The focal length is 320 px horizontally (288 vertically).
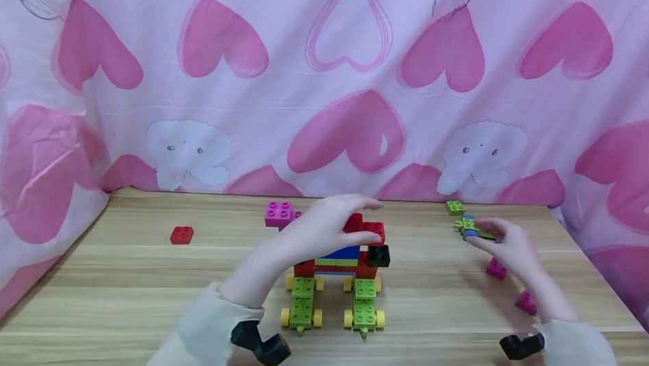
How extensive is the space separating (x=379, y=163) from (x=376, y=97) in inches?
6.38

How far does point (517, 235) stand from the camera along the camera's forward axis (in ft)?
1.54

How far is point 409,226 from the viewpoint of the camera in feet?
2.23

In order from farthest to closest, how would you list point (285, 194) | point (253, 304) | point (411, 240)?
1. point (285, 194)
2. point (411, 240)
3. point (253, 304)

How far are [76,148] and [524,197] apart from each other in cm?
90.7

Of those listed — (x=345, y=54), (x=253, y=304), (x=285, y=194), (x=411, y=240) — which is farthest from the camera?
(x=285, y=194)

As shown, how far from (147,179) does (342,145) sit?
431 mm

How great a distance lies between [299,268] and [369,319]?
0.13 meters

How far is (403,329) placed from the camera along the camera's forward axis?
0.51m

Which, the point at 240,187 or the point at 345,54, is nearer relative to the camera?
the point at 345,54

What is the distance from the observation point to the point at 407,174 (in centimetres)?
68.3

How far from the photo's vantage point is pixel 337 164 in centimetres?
68.2

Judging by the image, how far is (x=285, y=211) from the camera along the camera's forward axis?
41.4 centimetres

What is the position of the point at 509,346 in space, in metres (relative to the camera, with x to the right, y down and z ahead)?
(0.248, 0.243, 0.425)

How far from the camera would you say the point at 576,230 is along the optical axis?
27.85 inches

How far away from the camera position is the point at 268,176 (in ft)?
2.31

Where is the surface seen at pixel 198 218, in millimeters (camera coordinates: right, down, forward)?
(-257, 79, 679)

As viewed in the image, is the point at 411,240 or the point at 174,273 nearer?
the point at 174,273

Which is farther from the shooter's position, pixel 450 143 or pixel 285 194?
pixel 285 194

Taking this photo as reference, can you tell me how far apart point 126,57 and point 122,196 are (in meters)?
0.34

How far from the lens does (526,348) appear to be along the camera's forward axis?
0.40 m

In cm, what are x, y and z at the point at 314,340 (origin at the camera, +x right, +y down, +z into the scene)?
(-1.4, 25.6, 48.5)

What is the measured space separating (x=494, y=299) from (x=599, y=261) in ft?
0.90
